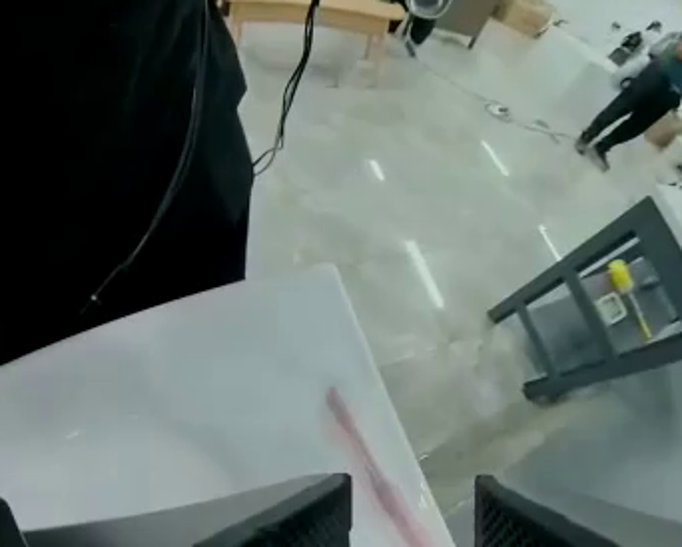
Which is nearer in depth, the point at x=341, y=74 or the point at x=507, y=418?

the point at x=507, y=418

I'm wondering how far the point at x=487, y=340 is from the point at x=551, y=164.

about 165 centimeters

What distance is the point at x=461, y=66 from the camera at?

about 238 centimeters

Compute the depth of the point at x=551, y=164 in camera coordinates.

about 187 centimeters

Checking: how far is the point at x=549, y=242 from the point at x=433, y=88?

about 141 centimeters

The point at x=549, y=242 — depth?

about 144 centimeters

